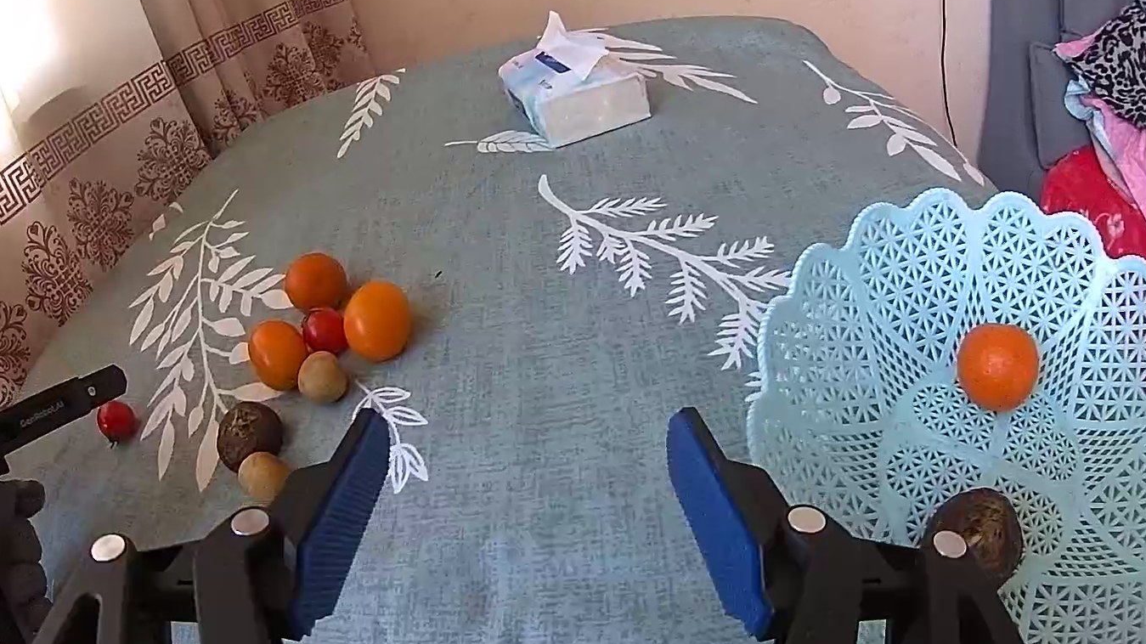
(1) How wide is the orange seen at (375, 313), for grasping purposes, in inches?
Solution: roughly 1.4 in
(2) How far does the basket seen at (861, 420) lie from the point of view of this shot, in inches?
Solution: roughly 6.7 in
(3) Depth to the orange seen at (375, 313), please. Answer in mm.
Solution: roughly 260 mm
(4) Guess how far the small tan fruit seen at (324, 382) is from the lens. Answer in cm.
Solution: roughly 24.5 cm
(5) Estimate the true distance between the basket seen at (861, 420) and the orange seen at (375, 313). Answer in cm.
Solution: roughly 23.1 cm
